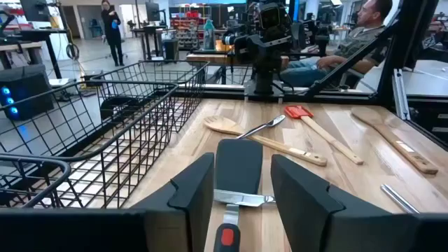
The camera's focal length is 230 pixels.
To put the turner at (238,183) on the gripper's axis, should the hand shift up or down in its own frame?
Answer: Down
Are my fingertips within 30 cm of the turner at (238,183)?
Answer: Yes
